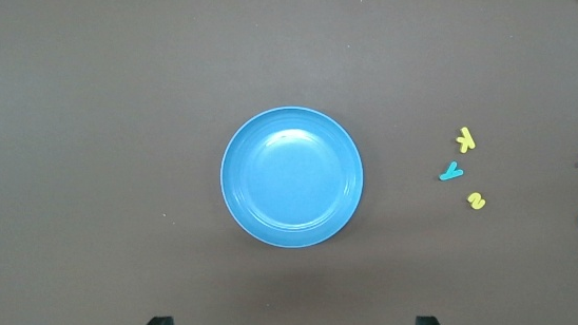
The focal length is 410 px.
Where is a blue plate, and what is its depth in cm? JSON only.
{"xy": [291, 172], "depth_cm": 58.5}
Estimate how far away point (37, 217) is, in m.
0.593
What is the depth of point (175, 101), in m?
0.581
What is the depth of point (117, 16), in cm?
56.9
